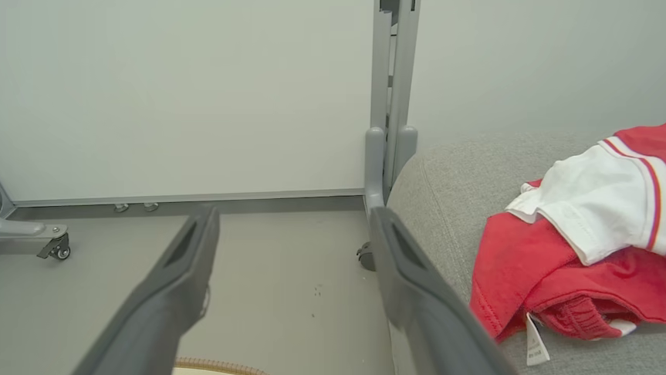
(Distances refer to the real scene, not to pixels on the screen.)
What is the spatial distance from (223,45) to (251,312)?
525 mm

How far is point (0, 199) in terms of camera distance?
0.874 m

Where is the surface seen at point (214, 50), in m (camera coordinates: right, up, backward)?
(-0.233, 0.272, -0.725)

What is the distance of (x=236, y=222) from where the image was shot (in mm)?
949

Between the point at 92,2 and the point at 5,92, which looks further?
the point at 5,92

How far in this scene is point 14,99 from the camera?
2.461ft

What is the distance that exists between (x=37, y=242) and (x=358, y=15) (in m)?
0.907

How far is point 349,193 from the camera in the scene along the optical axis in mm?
930

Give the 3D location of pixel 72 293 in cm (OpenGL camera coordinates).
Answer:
(-57.0, -23.5, -75.7)

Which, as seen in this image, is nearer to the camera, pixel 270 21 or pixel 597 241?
pixel 597 241

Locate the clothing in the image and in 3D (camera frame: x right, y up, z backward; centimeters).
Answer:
(635, 257), at (21.9, -5.1, -30.3)

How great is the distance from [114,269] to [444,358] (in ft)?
3.029

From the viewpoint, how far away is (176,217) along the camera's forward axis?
0.971 metres

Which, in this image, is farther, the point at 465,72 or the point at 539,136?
the point at 465,72

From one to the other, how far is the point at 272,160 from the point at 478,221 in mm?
551

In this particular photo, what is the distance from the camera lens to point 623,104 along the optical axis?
0.826m

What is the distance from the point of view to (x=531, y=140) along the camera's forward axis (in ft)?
1.701

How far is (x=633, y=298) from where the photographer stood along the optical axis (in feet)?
0.938
